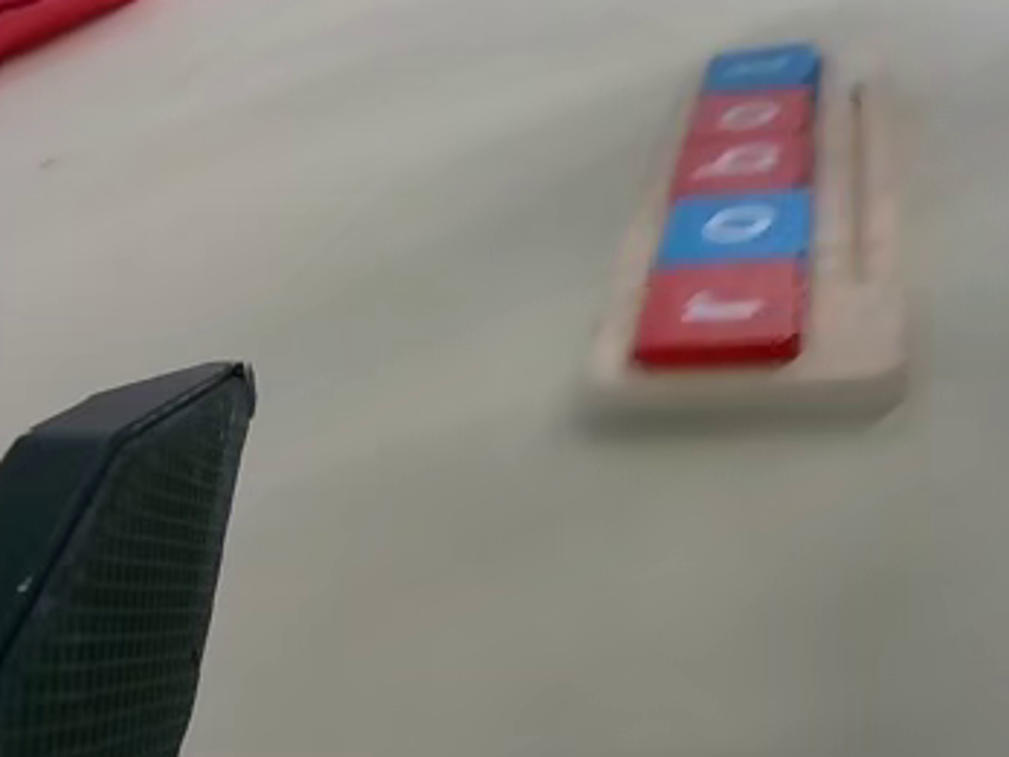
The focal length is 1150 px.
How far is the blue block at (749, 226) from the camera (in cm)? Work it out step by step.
True size ≈ 3.2 cm
Opposite edges: (666, 231), (811, 223)
Apparent size = √((811 − 666)² + (231 − 223)²) = 145 px
Distance from the camera = focal length × true size / apparent size = 1150 × 3.2 / 145 = 25.4 cm
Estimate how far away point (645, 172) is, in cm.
31.4
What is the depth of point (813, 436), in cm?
20.9
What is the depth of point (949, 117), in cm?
30.5
